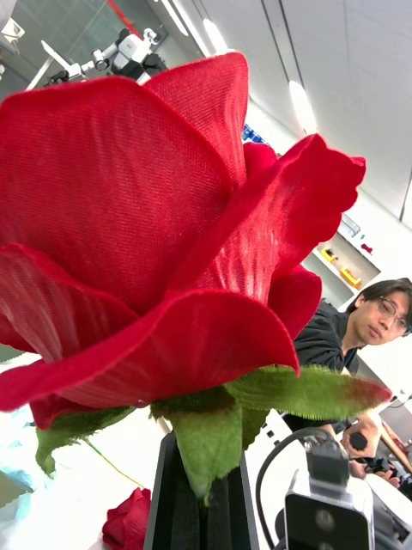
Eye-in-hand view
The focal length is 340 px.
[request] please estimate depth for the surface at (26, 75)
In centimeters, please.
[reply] 397.5
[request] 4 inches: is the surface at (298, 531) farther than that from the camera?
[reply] yep
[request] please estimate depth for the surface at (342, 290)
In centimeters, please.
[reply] 434.9
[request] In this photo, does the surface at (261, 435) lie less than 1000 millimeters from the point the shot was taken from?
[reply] yep
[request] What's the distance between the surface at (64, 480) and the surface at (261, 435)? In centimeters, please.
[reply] 49.2
